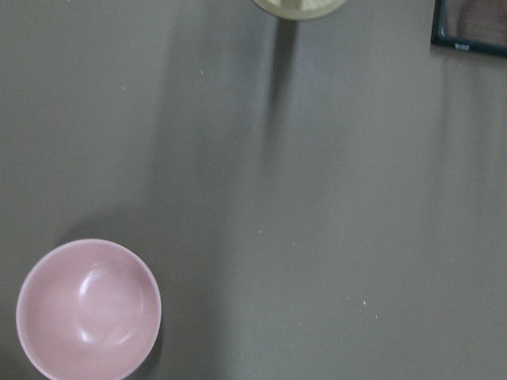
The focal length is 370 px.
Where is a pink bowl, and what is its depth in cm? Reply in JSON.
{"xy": [89, 313], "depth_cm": 38.8}
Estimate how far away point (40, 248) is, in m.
0.402
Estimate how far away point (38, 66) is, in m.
0.425
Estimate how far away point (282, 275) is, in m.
0.403
